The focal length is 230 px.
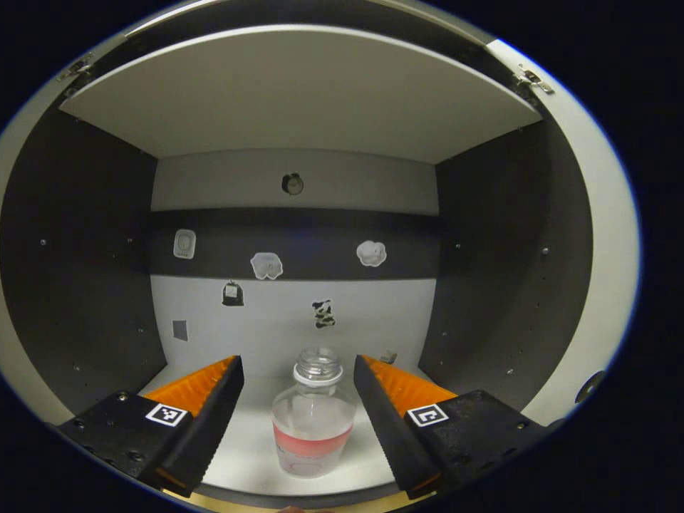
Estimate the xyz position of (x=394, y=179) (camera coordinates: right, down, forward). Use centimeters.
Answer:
(8.8, -13.8, 34.2)

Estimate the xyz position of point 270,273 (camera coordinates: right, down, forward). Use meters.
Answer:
(-0.101, 0.027, 0.311)

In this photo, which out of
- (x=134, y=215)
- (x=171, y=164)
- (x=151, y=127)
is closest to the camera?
(x=151, y=127)

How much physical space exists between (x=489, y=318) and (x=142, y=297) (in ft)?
1.63

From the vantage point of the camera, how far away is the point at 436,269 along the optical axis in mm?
358

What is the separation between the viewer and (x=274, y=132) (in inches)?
10.15

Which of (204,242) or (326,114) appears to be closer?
(326,114)

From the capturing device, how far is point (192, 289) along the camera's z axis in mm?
290

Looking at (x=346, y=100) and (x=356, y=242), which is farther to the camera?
(x=356, y=242)

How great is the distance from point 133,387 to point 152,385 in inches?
2.05

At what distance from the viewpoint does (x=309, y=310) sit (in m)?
0.32

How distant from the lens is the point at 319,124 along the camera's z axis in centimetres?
24.4

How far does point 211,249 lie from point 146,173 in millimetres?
194

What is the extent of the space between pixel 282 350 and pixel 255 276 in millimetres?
139

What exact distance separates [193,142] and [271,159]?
12.9cm

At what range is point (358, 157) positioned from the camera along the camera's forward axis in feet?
1.09

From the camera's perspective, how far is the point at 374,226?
33.6 centimetres

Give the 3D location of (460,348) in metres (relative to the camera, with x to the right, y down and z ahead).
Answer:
(0.181, 0.147, 0.278)

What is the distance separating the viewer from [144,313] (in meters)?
0.25

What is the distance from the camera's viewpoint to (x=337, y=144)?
0.31 m

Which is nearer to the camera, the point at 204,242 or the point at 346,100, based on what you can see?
the point at 346,100

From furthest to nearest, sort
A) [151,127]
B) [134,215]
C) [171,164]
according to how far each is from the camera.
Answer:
1. [171,164]
2. [134,215]
3. [151,127]

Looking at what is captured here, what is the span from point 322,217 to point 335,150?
12.8 cm
